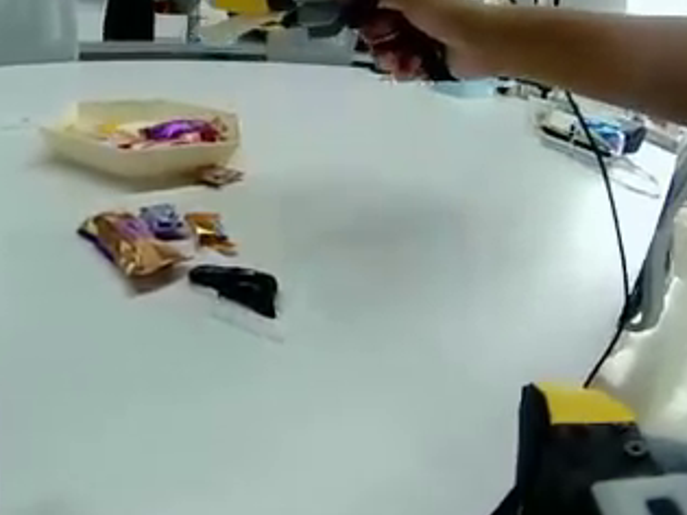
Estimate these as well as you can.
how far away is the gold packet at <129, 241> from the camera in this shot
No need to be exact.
248 mm
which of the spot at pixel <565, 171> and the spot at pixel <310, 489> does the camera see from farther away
the spot at pixel <565, 171>
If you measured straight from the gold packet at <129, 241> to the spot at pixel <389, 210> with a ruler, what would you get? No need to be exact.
226 mm
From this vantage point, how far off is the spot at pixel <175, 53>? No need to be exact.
2224 mm
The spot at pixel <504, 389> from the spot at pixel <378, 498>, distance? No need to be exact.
96 mm
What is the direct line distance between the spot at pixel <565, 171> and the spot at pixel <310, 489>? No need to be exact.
701 mm
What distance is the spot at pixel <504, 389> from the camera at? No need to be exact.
219 mm
